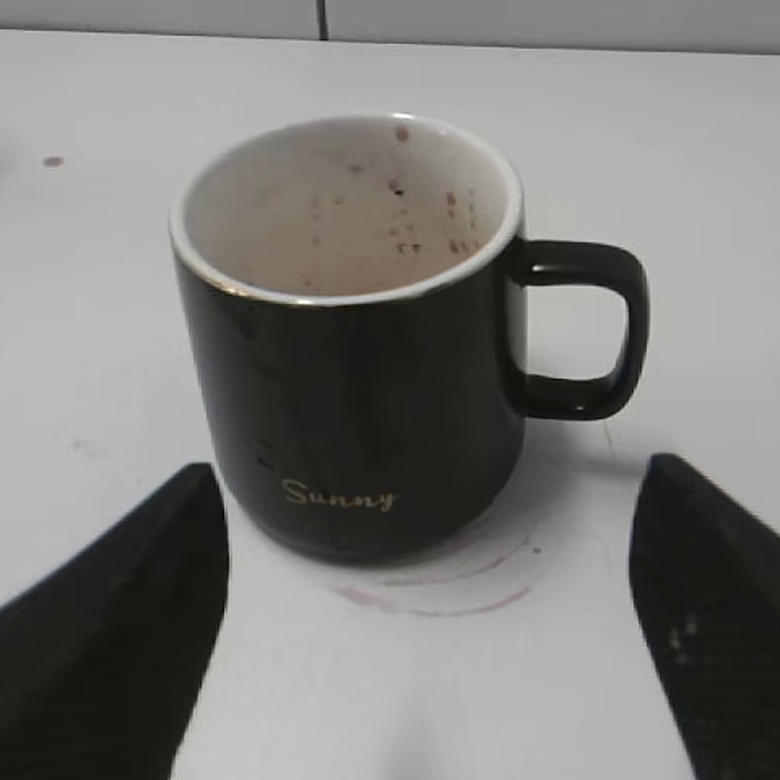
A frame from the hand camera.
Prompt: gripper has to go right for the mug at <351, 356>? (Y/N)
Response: N.

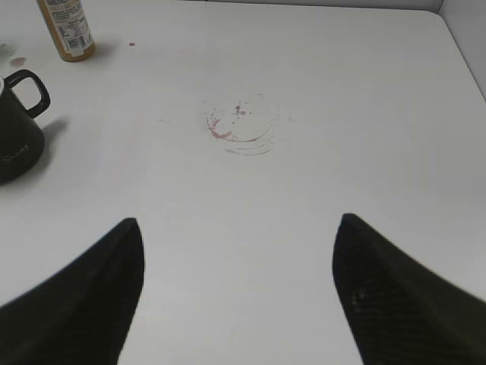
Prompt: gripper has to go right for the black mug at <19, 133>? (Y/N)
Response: N.

